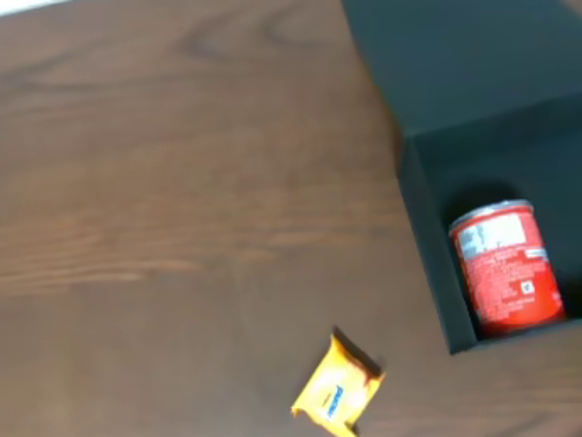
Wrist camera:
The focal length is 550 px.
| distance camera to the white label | 438mm. |
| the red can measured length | 101mm. |
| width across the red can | 65mm. |
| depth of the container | 485mm. |
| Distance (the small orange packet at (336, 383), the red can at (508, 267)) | 169mm. |
